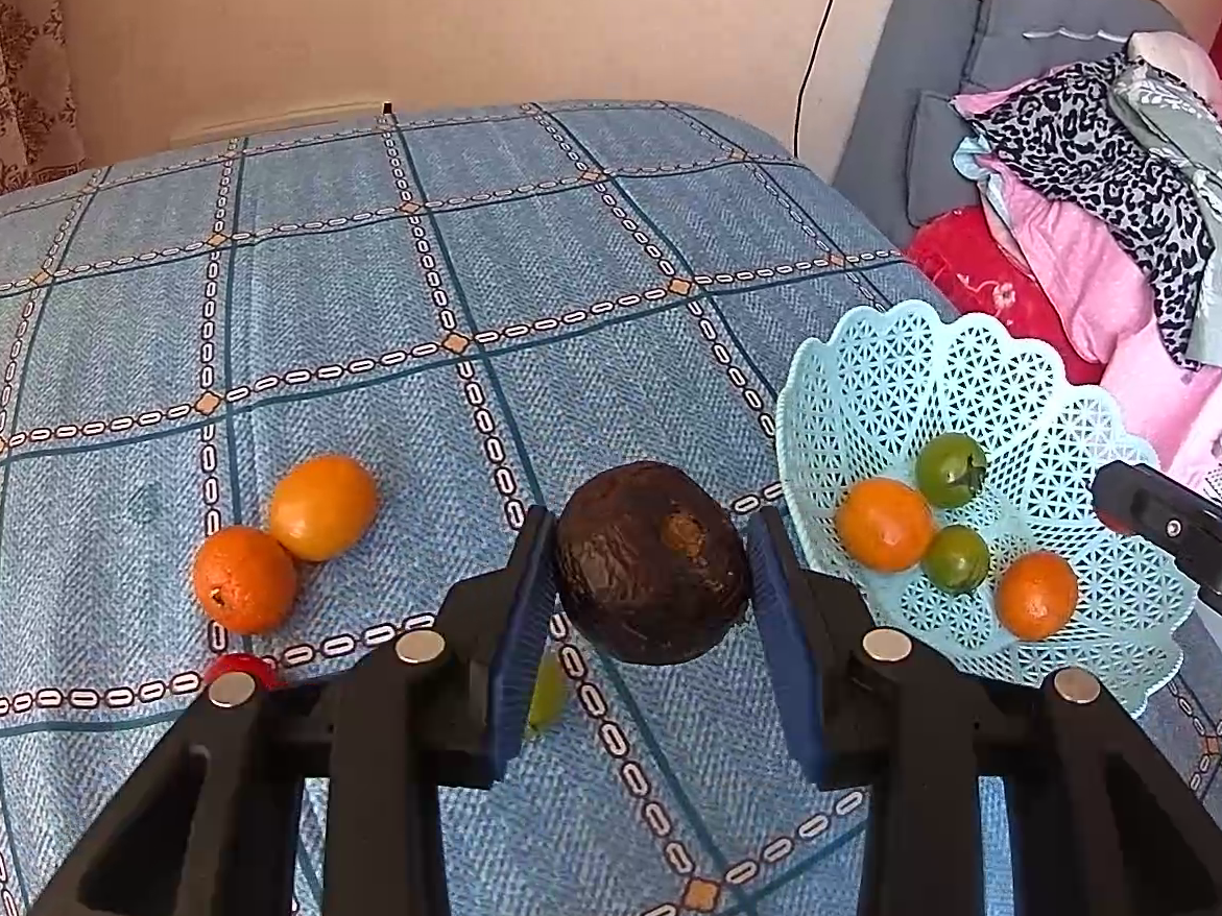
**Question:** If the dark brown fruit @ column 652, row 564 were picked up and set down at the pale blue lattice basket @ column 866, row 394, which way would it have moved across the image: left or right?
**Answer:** right

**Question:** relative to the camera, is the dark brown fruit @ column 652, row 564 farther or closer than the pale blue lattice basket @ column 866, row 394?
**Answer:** closer

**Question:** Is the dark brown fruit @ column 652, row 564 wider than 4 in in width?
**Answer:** nope

